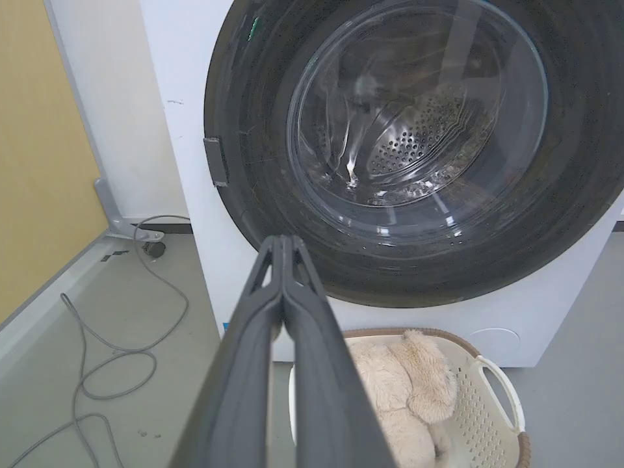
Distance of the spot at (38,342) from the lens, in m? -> Maybe 0.746 m.
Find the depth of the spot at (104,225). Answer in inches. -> About 40.4 in.
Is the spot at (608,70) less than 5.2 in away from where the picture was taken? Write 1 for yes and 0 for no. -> 0
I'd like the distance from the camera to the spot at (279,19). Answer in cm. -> 30.7 cm, roughly.
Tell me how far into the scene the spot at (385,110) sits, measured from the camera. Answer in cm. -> Maybe 42.3 cm.
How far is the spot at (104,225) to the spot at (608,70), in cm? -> Approximately 123.2 cm.
